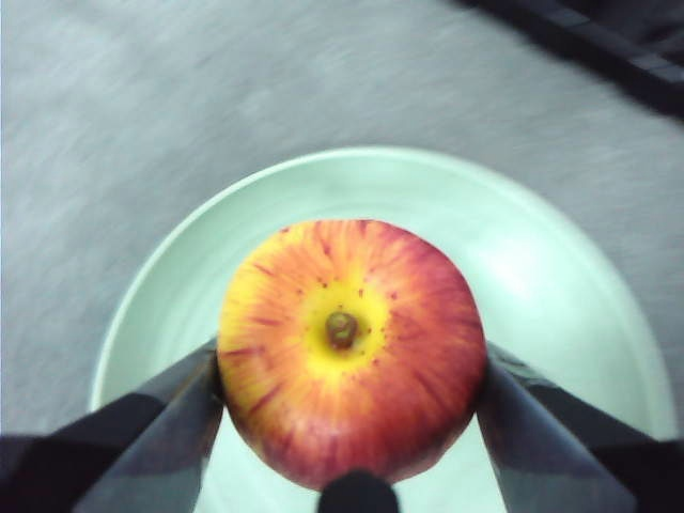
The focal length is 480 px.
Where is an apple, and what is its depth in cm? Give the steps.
Location: (353, 355)
Edge pixels: (219, 363), (483, 340)
Size in the image = √((483 − 219)² + (363 − 340)²) = 265 px
True size ≈ 5.9 cm
Depth = focal length × true size ÷ size in the image = 480 × 5.9 ÷ 265 = 10.7 cm
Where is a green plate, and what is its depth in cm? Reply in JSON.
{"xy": [557, 305], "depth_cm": 20.0}
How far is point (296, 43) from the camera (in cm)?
26.3
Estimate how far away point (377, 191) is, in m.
0.224
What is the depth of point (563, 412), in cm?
9.1
